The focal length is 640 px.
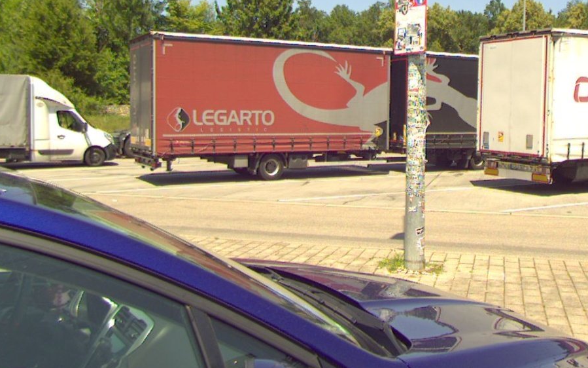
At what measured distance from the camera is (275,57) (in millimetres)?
18929

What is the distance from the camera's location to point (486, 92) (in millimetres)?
17163

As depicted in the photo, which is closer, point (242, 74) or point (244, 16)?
point (242, 74)

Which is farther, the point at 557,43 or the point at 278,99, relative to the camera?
the point at 278,99

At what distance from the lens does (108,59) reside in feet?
140

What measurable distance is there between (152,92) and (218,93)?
1851 millimetres

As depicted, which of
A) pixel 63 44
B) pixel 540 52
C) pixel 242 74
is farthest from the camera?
pixel 63 44

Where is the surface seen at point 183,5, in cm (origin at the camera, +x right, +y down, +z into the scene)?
(-724, -1130, 4228)

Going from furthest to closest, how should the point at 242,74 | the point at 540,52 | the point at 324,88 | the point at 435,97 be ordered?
the point at 435,97, the point at 324,88, the point at 242,74, the point at 540,52

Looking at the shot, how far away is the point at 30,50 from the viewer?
129ft

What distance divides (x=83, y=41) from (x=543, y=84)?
2934cm

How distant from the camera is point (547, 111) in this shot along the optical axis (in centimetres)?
1549

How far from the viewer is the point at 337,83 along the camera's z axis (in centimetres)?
2000

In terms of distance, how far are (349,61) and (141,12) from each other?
24346 mm

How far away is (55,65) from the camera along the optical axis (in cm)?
3334

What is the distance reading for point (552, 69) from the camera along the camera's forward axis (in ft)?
50.5

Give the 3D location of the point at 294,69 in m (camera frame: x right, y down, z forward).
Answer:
(0.01, -3.32, 19.24)

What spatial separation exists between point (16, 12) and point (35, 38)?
20.9 feet

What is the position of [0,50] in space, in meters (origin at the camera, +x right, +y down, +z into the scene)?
(-17.54, -7.74, 39.34)

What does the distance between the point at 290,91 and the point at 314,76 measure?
0.98 m

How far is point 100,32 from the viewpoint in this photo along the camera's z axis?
4586 cm

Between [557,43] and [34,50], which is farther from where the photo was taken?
[34,50]

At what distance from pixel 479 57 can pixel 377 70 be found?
413cm
